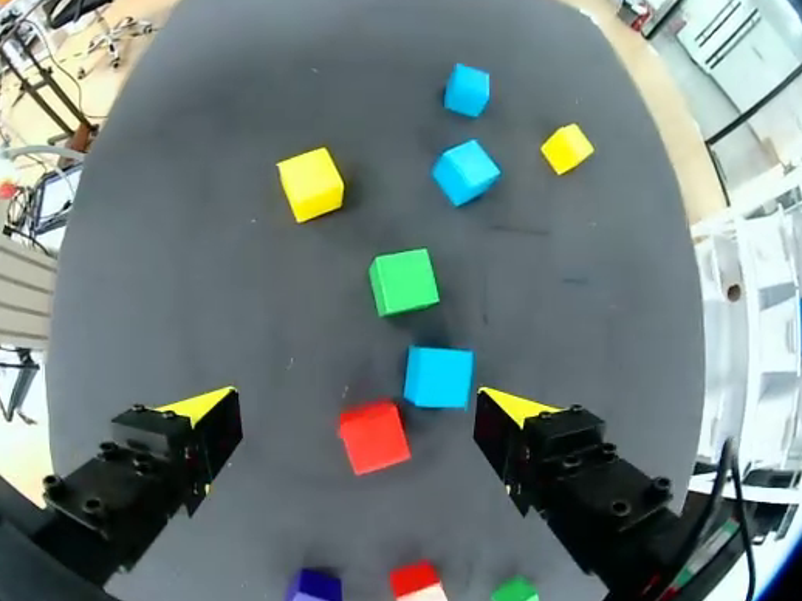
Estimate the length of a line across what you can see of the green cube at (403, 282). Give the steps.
Real size ≈ 3.0 cm
Endpoints: (397, 253), (409, 309)
Apparent size = √((409 - 397)² + (309 - 253)²) = 57 px
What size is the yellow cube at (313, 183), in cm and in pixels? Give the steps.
Real size ≈ 3.3 cm
Endpoints: (285, 194), (340, 173)
Apparent size = √((340 - 285)² + (194 - 173)²) = 59 px
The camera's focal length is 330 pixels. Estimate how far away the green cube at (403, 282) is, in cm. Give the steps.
Depth = focal length × real size / apparent size = 330 × 3.0 / 57 = 17.4 cm
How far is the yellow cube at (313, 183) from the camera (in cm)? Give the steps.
Depth = focal length × real size / apparent size = 330 × 3.3 / 59 = 18.5 cm
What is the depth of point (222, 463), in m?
0.086
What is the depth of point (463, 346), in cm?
19.3
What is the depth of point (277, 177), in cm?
20.7
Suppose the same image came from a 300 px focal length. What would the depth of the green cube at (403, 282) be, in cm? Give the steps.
Depth = focal length × real size / apparent size = 300 × 3.0 / 57 = 15.8 cm
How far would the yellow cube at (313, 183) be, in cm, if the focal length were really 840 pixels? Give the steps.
Depth = focal length × real size / apparent size = 840 × 3.3 / 59 = 47.0 cm
